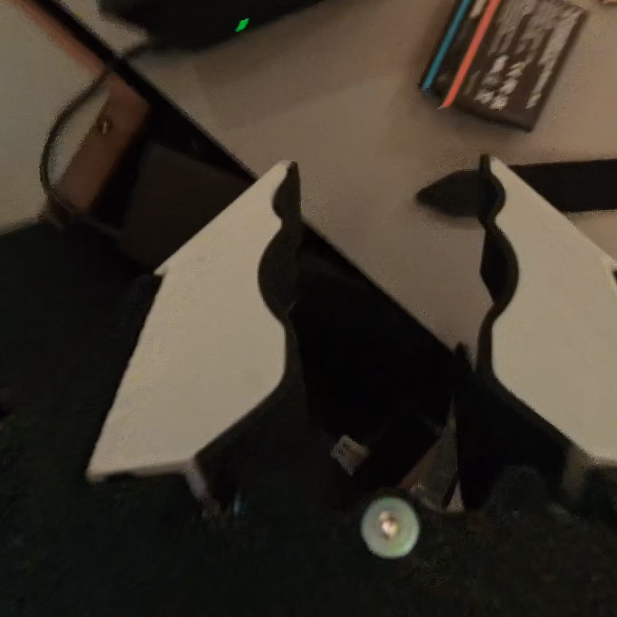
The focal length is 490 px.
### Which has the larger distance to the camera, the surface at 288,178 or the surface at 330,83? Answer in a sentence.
Out of the surface at 288,178 and the surface at 330,83, the one further from the camera is the surface at 330,83.

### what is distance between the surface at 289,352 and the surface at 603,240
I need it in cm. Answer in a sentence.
As the crow flies, the surface at 289,352 to the surface at 603,240 is 16.9 cm.

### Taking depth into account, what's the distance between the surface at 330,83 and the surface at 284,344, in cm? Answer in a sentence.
A string stretched from the surface at 330,83 to the surface at 284,344 would measure 18.4 cm.

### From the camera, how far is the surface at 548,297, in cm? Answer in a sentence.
Relative to the camera, the surface at 548,297 sits at a depth of 8.1 cm.

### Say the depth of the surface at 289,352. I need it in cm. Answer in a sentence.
The range from the camera to the surface at 289,352 is 8.1 cm.

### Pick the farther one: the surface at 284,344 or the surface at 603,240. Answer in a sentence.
Measured from the camera, the farther of the surface at 284,344 and the surface at 603,240 is the surface at 603,240.

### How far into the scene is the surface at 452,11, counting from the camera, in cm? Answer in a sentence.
The depth of the surface at 452,11 is 18.1 cm.

